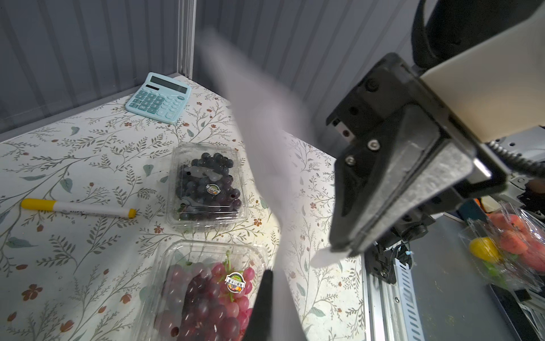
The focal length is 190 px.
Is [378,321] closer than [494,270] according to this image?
Yes

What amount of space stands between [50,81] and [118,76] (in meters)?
0.15

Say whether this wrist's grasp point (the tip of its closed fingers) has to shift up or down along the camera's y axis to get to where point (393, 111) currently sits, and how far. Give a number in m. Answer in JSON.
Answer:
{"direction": "up", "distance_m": 0.083}

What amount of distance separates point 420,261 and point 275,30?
0.73 metres

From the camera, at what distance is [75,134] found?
1.275ft

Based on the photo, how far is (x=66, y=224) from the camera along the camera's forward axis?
28.6 cm

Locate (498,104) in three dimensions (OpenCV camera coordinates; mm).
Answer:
(116, -31, 98)

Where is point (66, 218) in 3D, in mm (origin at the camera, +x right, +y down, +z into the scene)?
(-315, 69, 291)

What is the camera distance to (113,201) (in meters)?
0.33

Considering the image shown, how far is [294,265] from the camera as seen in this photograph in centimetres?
37.3

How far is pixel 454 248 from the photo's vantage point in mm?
586

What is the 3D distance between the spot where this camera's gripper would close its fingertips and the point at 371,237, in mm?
51

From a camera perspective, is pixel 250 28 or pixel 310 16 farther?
pixel 250 28

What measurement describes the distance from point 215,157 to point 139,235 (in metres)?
0.18

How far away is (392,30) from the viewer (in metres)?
0.50

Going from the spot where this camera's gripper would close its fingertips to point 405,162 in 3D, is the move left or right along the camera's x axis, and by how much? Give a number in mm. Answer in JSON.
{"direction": "right", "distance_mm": 66}

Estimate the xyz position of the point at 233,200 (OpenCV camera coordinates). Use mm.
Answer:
(-69, 51, 337)

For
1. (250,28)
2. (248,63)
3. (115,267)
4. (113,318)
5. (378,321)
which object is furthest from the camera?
(248,63)

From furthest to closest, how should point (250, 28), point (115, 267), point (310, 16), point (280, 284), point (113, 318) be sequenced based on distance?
point (250, 28) > point (310, 16) > point (115, 267) > point (113, 318) > point (280, 284)

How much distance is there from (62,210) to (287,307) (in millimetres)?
391

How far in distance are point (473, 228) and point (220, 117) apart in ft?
2.85

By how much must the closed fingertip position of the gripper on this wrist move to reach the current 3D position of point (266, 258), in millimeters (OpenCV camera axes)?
(-10, 107, 268)

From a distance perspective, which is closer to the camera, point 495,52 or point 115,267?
point 495,52

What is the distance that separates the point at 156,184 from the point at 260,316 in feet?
1.27

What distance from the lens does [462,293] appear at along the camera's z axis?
0.48 meters

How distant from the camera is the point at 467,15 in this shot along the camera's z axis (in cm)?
12.3

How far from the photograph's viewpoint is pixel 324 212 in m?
0.49
